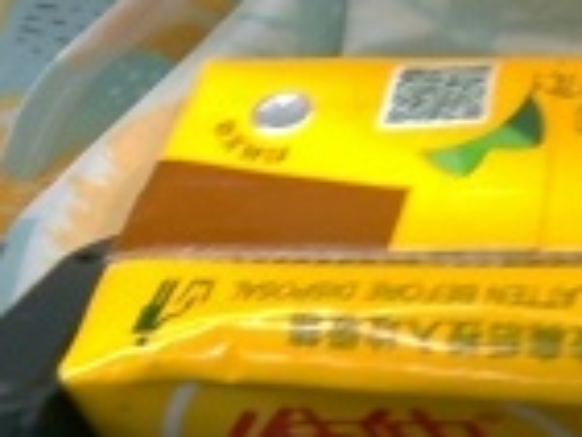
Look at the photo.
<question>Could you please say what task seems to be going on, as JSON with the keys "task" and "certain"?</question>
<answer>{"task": "possibly handling a yellow carton", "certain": false}</answer>
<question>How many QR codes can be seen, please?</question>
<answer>Just one.</answer>
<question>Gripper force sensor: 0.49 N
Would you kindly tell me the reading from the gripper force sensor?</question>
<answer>It reads 0.49 N.</answer>
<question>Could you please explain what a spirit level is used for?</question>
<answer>A spirit level is used to check whether a surface is perfectly horizontal or vertical.</answer>
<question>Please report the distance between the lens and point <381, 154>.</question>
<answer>0.072 metres</answer>
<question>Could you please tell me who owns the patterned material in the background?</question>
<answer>I'm sorry, but I can't tell who owns it from the photo.</answer>
